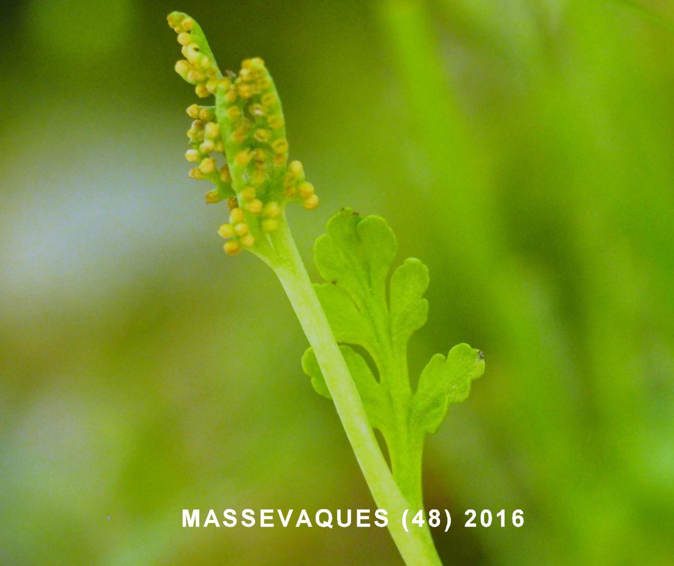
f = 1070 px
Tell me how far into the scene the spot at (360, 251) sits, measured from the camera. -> 7.0 centimeters.
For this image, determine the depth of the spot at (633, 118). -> 8.9 centimeters.
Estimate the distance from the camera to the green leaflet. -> 7.0 centimeters.
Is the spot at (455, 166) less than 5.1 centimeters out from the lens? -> No.
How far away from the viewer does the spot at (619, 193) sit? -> 9.0 centimeters.
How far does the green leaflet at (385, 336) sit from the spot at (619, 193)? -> 3.1 centimeters.
